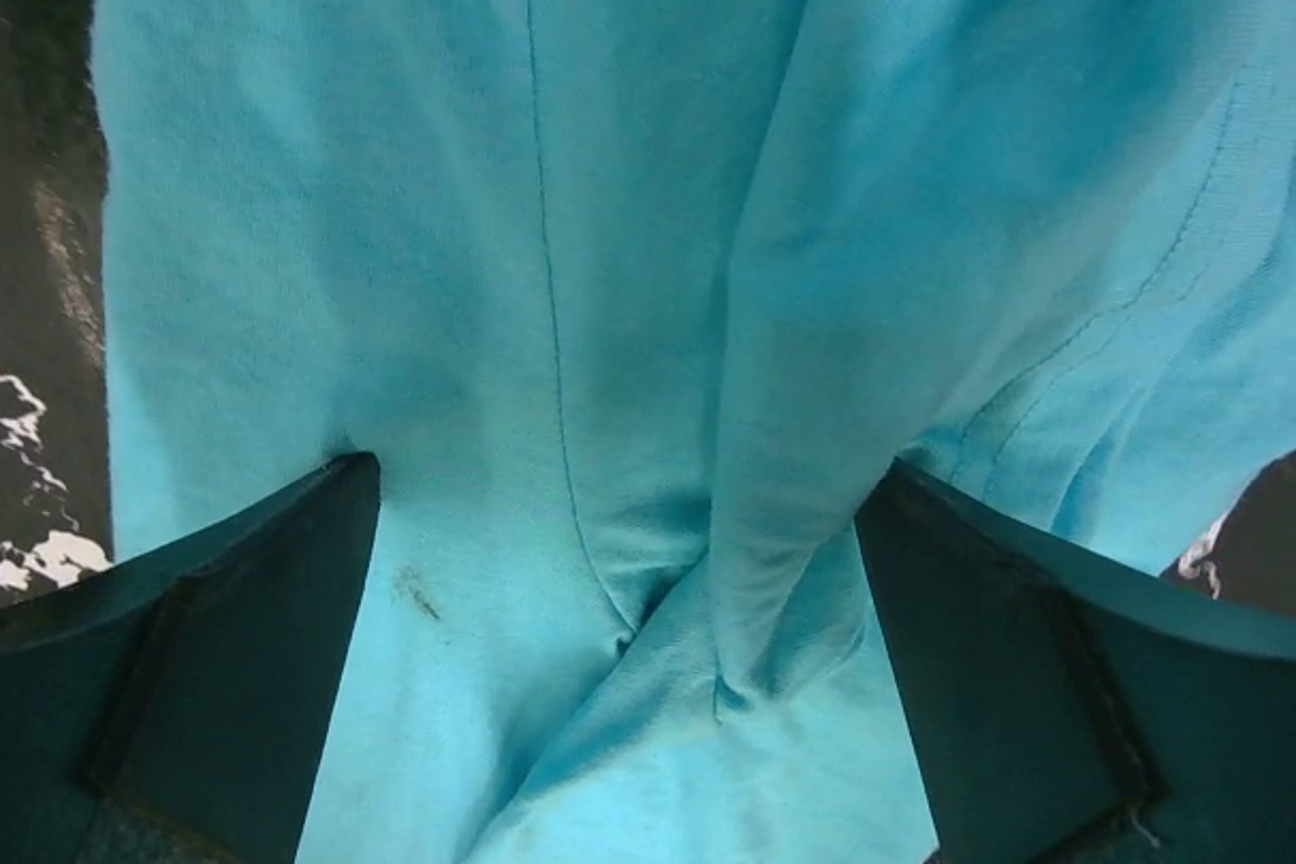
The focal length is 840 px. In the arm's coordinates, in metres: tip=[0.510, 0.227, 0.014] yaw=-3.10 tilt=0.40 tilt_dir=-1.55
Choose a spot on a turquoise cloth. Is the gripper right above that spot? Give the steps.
Turquoise cloth: pixel (635, 186)
Going straight down, the gripper lands at: (611, 469)
Error right in the picture ≈ 0.004 m
Error up in the picture ≈ 0.053 m
Picture right, in the arm's axes = (cos(yaw), sin(yaw)) = (cos(-3.10), sin(-3.10)) = (-0.999, -0.042)
Picture up, in the arm's axes = (-sin(yaw), cos(yaw)) = (0.042, -0.999)
Move = error right × picture right + error up × picture up = 0.004 × (-0.999, -0.042) + 0.053 × (0.042, -0.999) = (-0.002, -0.053) m
Goal = tip + move = (0.510, 0.227) + (-0.002, -0.053) = (0.508, 0.174) m
Length of the move = √((-0.002)² + (-0.053)²) = 0.053 m
Lined up (within 0.02 m)? 0.053 ≥ 0.02, so no
